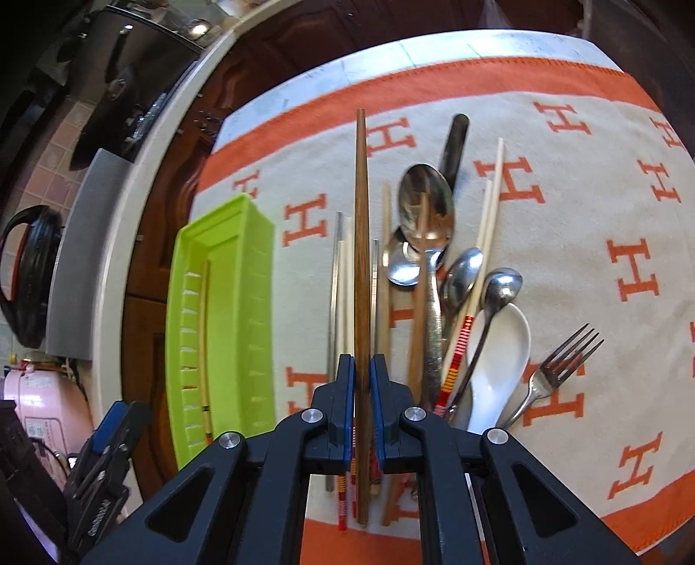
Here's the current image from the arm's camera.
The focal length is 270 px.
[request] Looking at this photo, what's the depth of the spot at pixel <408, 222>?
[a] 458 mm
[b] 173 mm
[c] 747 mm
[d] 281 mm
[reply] b
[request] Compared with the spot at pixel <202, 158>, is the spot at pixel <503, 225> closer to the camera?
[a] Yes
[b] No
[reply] a
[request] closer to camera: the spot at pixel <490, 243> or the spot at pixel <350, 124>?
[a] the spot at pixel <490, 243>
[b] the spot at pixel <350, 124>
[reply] a
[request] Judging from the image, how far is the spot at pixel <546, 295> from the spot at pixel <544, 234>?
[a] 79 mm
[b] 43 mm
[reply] b
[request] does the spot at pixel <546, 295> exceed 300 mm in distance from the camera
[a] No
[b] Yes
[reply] a
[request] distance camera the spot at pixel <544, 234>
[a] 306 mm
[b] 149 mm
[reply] b
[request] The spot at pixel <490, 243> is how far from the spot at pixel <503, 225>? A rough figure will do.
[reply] 19 mm.
